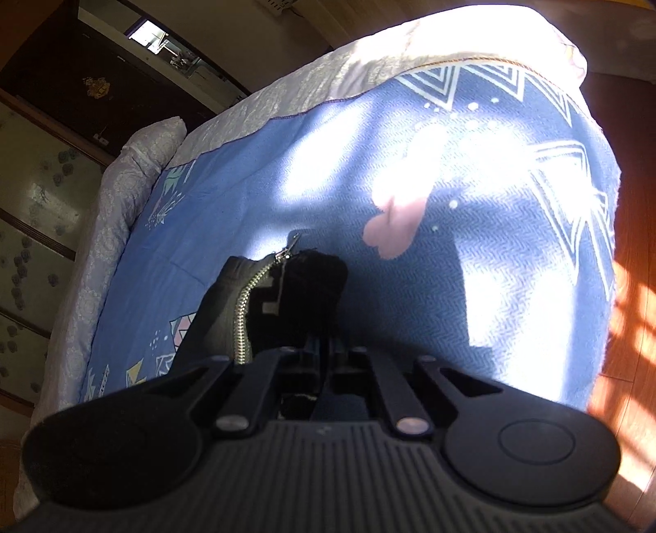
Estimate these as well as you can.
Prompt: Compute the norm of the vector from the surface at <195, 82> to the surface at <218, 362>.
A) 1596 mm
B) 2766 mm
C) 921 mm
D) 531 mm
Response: B

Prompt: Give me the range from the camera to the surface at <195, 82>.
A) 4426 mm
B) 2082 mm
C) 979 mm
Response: B

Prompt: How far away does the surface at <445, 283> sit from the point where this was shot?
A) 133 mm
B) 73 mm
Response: A

